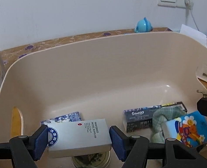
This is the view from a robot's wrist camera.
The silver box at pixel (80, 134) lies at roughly 138 millimetres from the camera.
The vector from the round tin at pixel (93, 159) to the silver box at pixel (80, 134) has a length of 65 millimetres.
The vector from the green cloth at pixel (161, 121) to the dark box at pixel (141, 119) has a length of 32 millimetres.
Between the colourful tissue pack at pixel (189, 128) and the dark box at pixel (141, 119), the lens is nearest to the colourful tissue pack.
